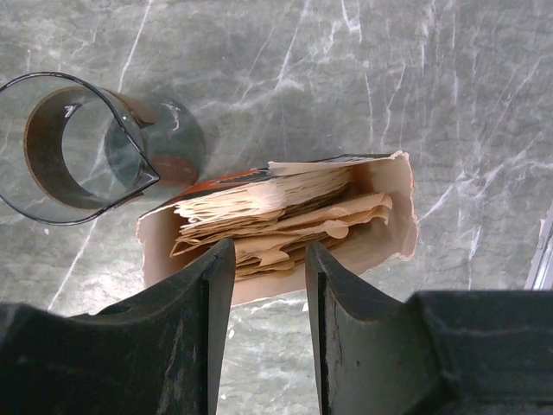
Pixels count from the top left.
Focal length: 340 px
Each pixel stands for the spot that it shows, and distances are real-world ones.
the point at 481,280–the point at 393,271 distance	8.3 cm
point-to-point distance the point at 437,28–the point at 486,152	11.1 cm
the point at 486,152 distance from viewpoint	29.1 cm
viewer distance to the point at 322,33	27.3 cm
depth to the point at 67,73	27.5 cm
